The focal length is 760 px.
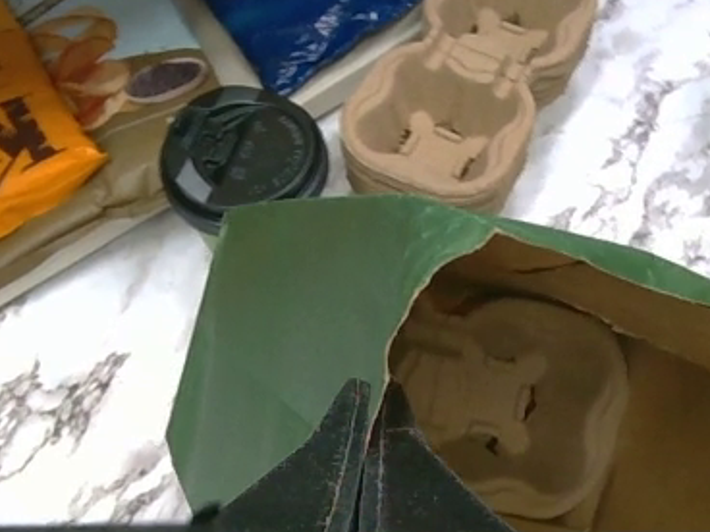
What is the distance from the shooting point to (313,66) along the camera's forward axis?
529mm

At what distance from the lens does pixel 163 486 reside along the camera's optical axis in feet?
1.436

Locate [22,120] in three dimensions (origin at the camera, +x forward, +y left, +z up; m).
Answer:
(0.469, 0.198, 0.086)

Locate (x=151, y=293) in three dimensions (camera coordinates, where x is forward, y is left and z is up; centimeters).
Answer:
(49.8, 13.1, -1.9)

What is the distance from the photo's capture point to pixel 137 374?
0.472 m

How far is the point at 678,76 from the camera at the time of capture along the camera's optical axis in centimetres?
56.9

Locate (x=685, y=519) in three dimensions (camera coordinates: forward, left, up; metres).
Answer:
(0.285, -0.131, -0.101)

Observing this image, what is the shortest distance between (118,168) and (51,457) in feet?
0.581

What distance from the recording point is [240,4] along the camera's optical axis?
55.4 cm

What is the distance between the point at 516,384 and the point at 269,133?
0.187 m

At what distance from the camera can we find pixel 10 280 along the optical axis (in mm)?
470

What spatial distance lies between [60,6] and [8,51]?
2.00 inches

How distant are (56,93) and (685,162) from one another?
1.401 ft

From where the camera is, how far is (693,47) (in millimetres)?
582

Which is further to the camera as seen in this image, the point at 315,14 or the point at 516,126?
the point at 315,14

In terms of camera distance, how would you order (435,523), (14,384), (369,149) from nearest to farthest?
(435,523)
(369,149)
(14,384)

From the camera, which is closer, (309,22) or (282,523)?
(282,523)

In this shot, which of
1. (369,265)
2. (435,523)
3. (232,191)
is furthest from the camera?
(232,191)

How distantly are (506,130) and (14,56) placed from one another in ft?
1.032

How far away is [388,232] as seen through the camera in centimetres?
16.6

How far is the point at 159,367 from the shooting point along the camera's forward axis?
473 millimetres

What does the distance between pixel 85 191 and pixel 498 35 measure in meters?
0.297

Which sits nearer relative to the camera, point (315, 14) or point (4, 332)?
point (4, 332)
